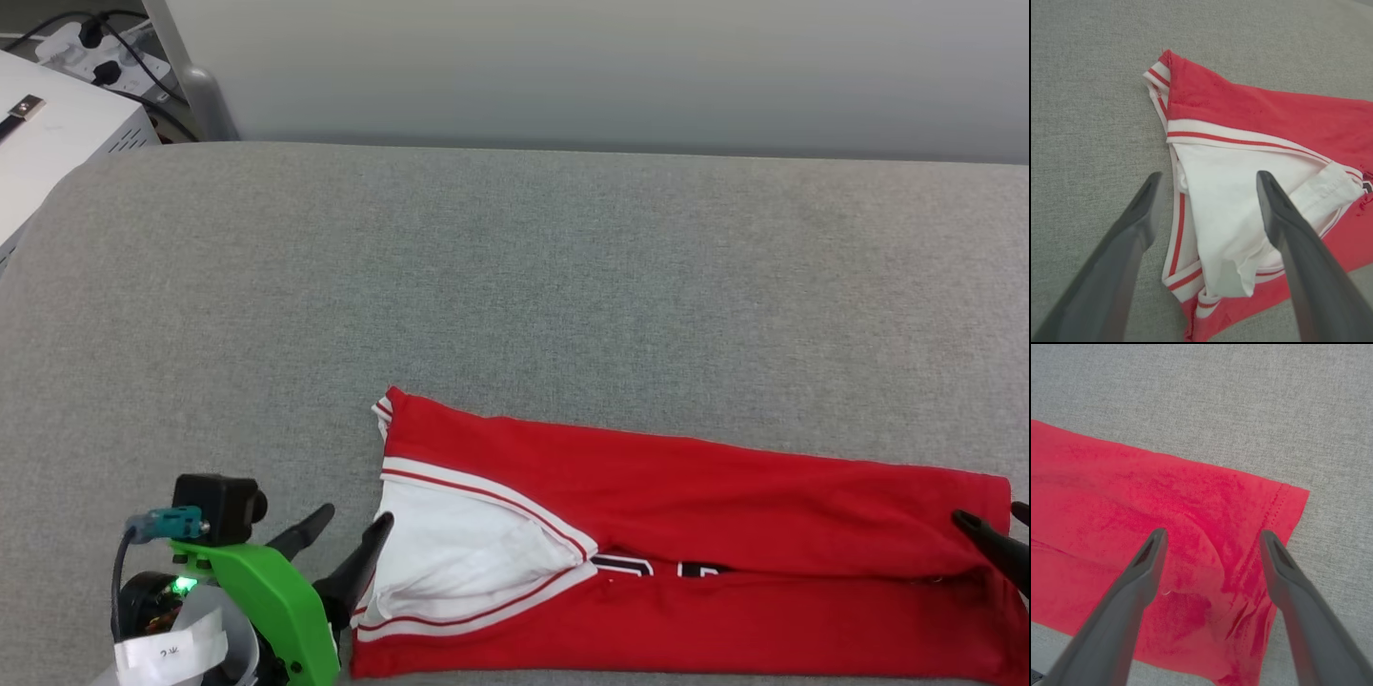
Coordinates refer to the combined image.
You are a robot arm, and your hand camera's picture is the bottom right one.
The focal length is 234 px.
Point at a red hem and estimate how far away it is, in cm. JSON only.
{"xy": [1242, 534], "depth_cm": 14.8}
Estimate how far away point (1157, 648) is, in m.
0.154
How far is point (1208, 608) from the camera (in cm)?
14.9
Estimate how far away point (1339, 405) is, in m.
0.151
